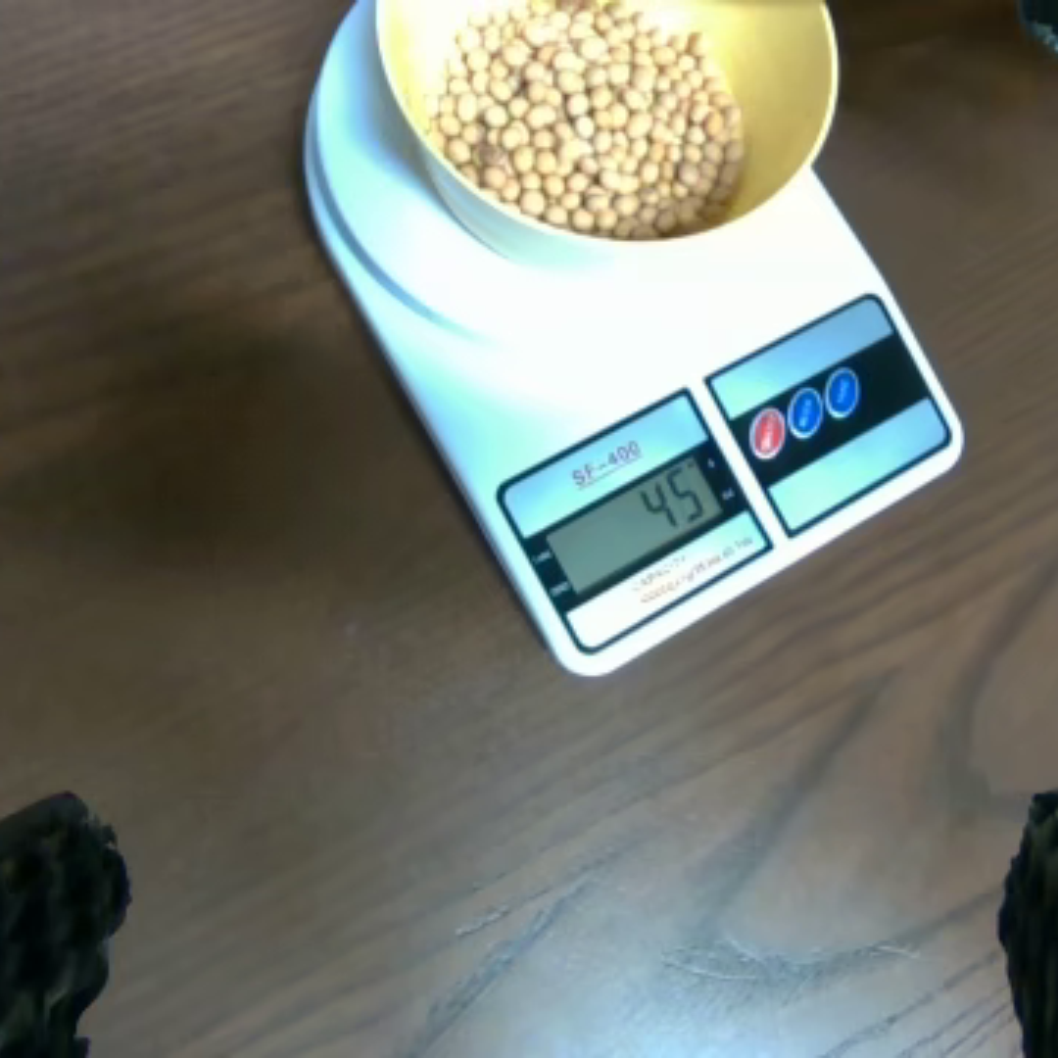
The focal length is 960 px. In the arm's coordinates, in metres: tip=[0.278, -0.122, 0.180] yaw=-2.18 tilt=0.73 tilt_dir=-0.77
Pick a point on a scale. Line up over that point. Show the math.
Scale: at (689, 412)
Where the gripper would land: (476, 811)
Offset right in the picture ≈ 0.058 m
Offset up in the picture ≈ 0.116 m
Picture right, in the arm's axes = (cos(yaw), sin(yaw)) = (cos(-2.18), sin(-2.18)) = (-0.572, -0.820)
Picture up, in the arm's axes = (-sin(yaw), cos(yaw)) = (0.820, -0.572)
Move = offset right · picture right + offset up · picture up = 0.058 · (-0.572, -0.820) + 0.116 · (0.820, -0.572) = (0.062, -0.114) m
Goal = tip + move = (0.278, -0.122) + (0.062, -0.114) = (0.340, -0.236) m
Length of the move = √(0.062² + (-0.114)²) = 0.130 m
Lined up to begin with (within 0.02 m)? 0.130 ≥ 0.02, so no
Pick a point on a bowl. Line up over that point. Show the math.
Bowl: at (792, 113)
Where the gripper would land: (476, 811)
Offset right in the picture ≈ 0.076 m
Offset up in the picture ≈ 0.187 m
Picture right, in the arm's axes = (cos(yaw), sin(yaw)) = (cos(-2.18), sin(-2.18)) = (-0.572, -0.820)
Picture up, in the arm's axes = (-sin(yaw), cos(yaw)) = (0.820, -0.572)
Move = offset right · picture right + offset up · picture up = 0.076 · (-0.572, -0.820) + 0.187 · (0.820, -0.572) = (0.110, -0.169) m
Goal = tip + move = (0.278, -0.122) + (0.110, -0.169) = (0.388, -0.291) m
Length of the move = √(0.110² + (-0.169)²) = 0.202 m
Lined up to begin with (within 0.02 m)? 0.202 ≥ 0.02, so no
